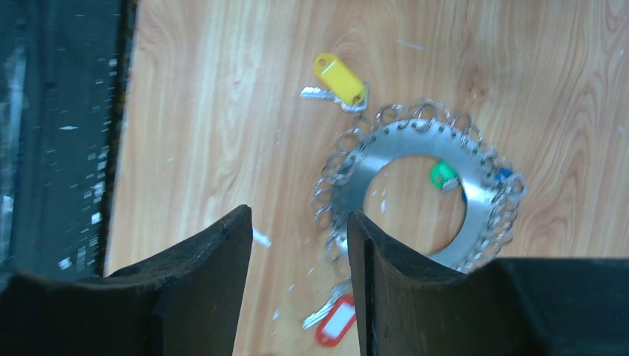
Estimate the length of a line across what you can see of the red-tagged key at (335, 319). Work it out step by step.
True size ≈ 2.1 cm
Opposite edges: (328, 314), (348, 329)
Size in pixels = √((348 - 328)² + (329 - 314)²) = 25 px
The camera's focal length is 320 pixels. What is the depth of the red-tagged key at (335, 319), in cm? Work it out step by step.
Distance = focal length · true size / size in pixels = 320 · 2.1 / 25 = 26.9 cm
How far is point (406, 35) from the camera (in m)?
0.255
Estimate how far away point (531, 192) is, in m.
0.271
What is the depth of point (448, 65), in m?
0.259
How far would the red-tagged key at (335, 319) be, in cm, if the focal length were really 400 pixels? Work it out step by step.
Distance = focal length · true size / size in pixels = 400 · 2.1 / 25 = 33.6 cm
